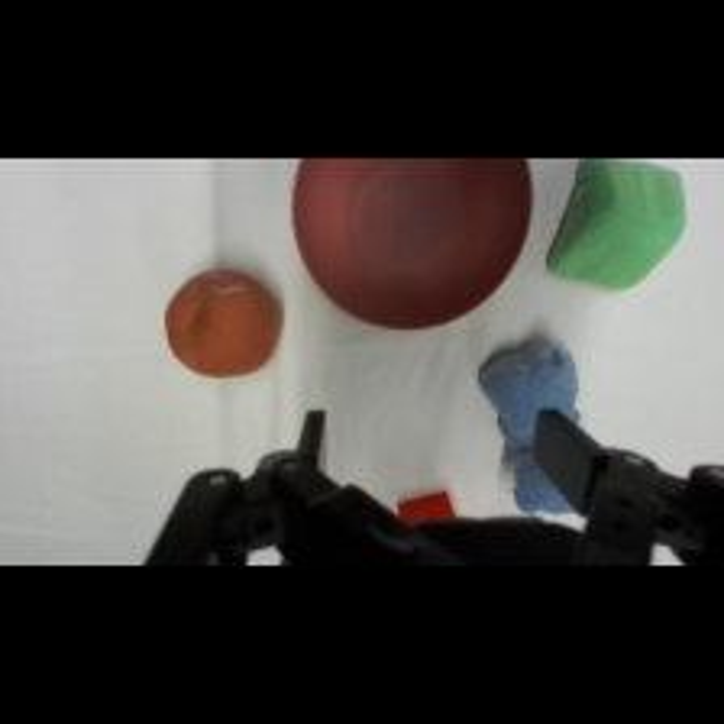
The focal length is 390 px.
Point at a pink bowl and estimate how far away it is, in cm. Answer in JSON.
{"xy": [412, 237], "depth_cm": 34.5}
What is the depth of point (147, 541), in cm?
44.4
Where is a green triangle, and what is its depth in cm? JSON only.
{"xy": [615, 221], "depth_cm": 29.3}
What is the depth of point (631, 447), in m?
0.402
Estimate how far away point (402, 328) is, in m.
0.310
